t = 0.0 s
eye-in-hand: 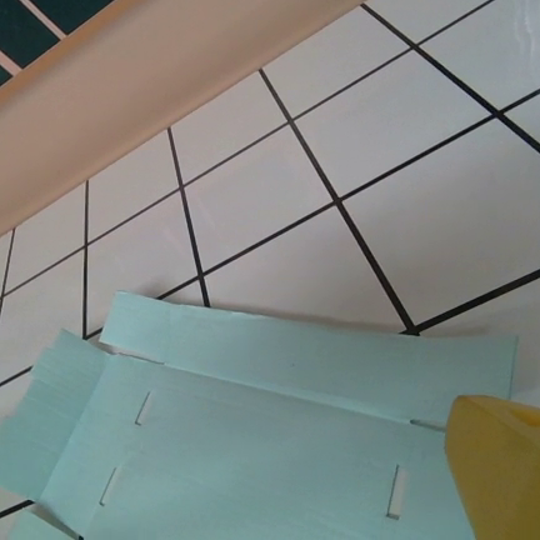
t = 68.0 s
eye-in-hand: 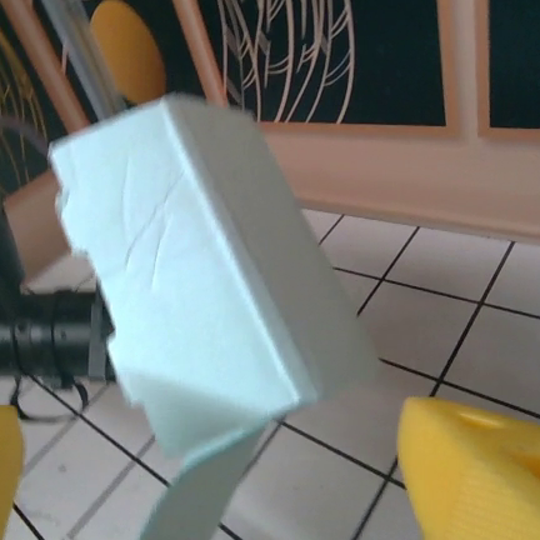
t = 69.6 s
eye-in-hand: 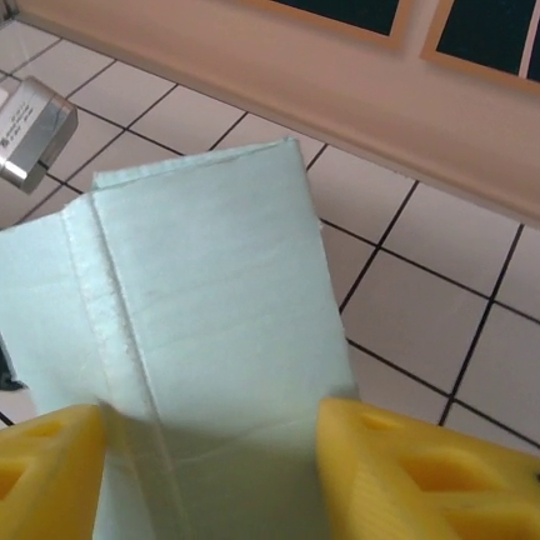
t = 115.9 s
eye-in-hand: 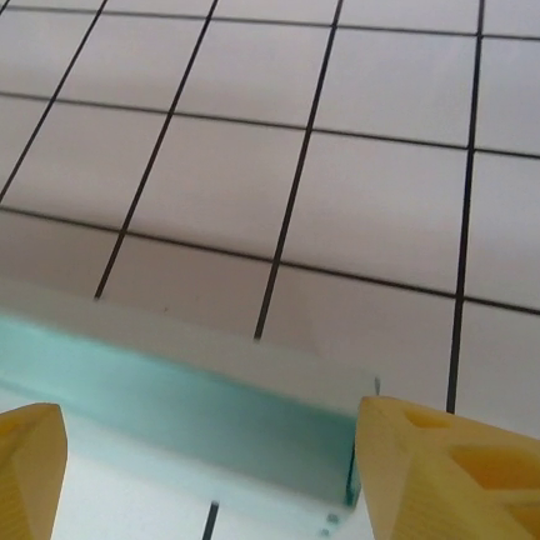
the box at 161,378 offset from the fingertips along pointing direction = 44 mm
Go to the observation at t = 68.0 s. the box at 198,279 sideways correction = 2 mm to the left
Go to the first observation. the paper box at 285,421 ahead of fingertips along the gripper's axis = 108 mm
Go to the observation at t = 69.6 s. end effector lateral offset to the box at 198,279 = 2 mm to the left
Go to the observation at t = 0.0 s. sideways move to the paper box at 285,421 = 40 mm to the right
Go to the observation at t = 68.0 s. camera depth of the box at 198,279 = 141 mm
